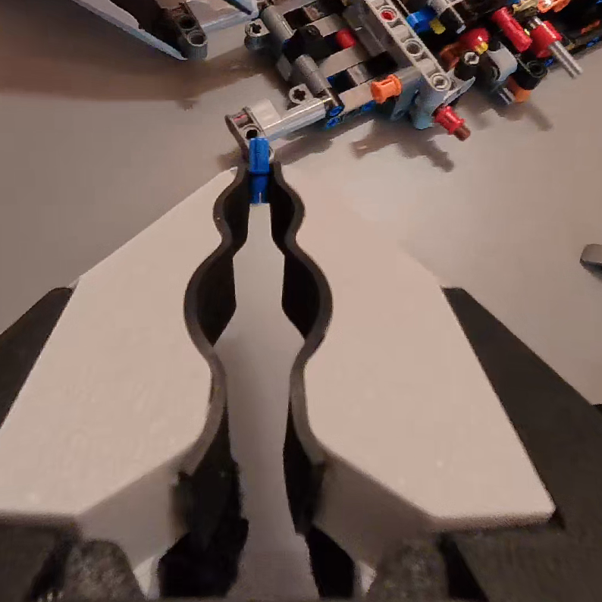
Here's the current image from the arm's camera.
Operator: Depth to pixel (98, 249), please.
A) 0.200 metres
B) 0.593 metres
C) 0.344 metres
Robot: A) 0.200 metres
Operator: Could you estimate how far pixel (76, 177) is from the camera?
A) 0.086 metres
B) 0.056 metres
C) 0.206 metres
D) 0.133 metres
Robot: C) 0.206 metres
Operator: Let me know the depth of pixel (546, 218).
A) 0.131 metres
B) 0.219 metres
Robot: B) 0.219 metres
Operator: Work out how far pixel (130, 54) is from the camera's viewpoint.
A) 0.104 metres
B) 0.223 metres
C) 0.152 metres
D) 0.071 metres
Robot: B) 0.223 metres
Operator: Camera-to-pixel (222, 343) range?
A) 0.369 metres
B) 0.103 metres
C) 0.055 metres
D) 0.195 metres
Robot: D) 0.195 metres
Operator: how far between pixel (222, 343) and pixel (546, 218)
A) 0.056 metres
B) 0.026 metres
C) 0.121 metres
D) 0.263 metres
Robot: C) 0.121 metres
